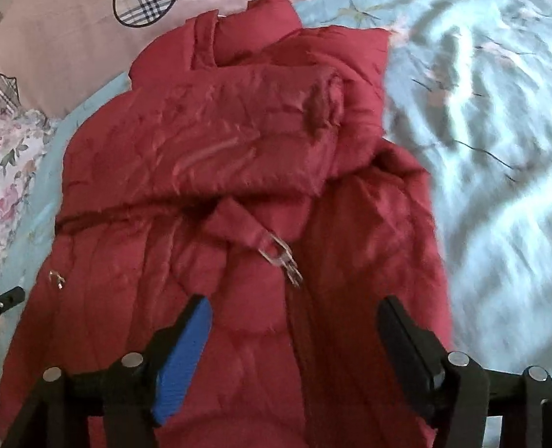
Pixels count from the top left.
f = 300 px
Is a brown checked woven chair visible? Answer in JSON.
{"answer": false}
